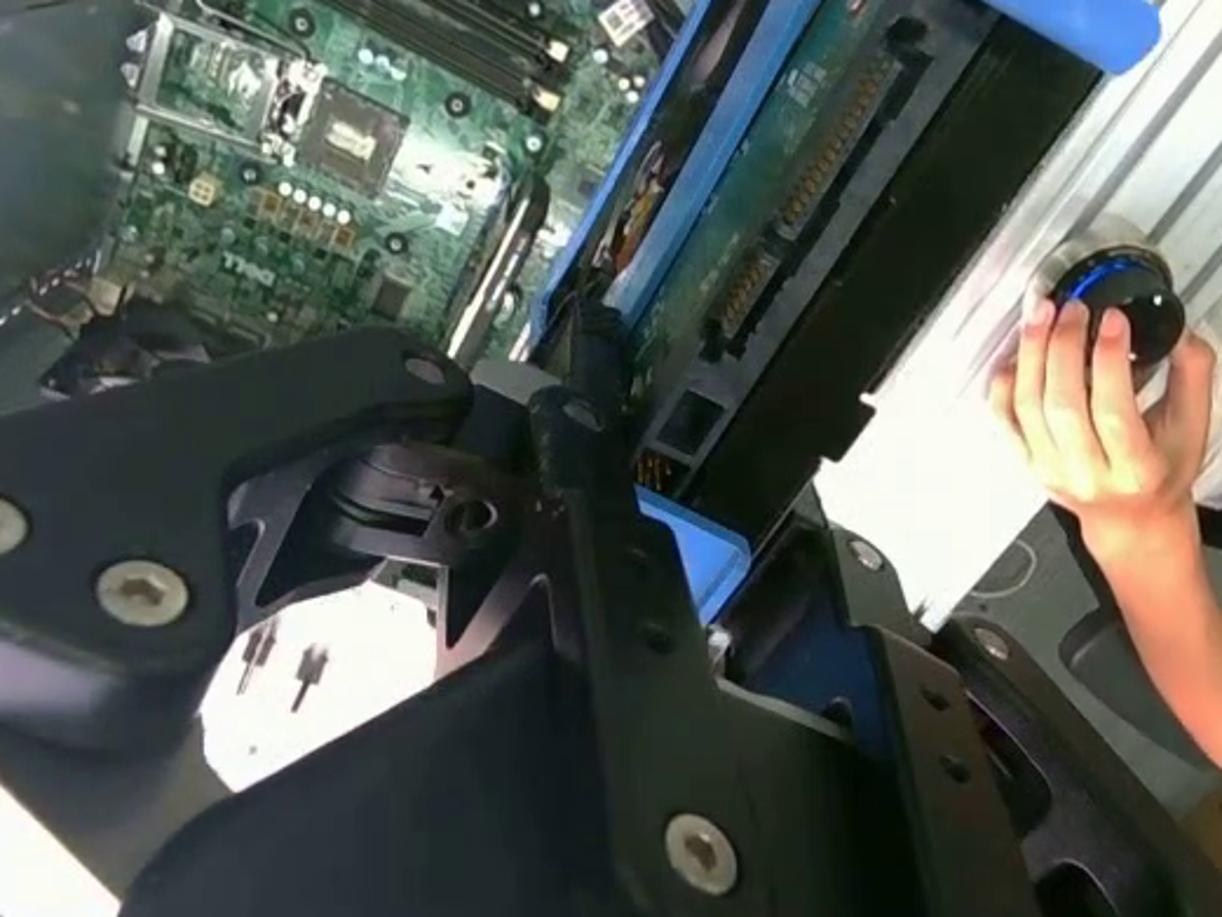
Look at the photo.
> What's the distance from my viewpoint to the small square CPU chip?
~43.3 centimetres
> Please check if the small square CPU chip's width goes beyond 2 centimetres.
Yes
